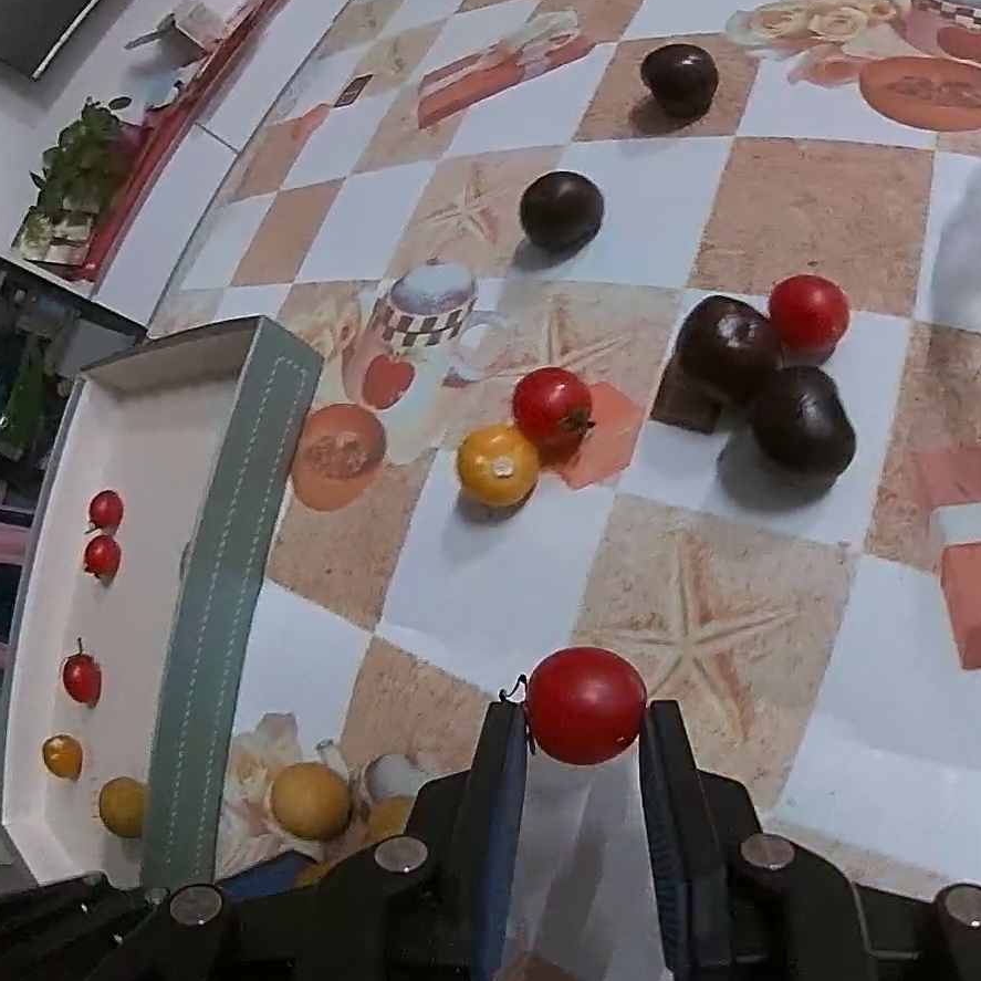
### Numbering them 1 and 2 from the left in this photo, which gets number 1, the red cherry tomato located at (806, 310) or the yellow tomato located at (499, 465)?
the yellow tomato

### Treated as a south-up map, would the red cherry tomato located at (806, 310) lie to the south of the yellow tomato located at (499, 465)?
yes

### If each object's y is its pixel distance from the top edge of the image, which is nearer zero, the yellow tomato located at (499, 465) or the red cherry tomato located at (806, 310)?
the red cherry tomato

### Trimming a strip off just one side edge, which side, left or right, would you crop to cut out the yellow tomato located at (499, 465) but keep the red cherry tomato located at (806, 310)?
left

